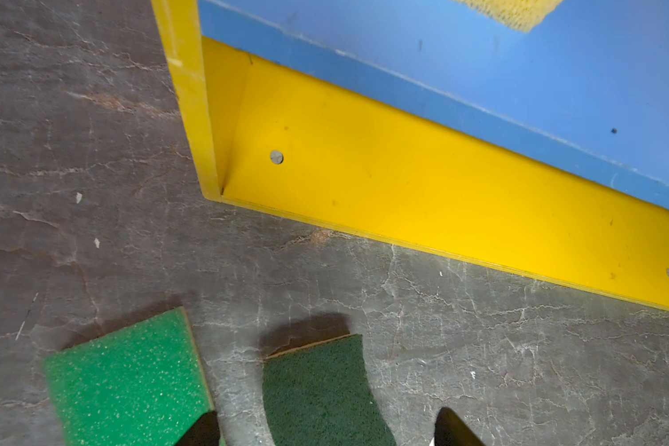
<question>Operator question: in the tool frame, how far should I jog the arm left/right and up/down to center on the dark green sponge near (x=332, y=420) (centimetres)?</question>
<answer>You'd move 0.4 cm right and 8.0 cm down.</answer>
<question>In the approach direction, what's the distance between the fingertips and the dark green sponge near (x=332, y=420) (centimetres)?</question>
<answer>5.9 cm more.</answer>
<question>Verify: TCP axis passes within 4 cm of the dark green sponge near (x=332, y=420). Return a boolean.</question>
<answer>False</answer>
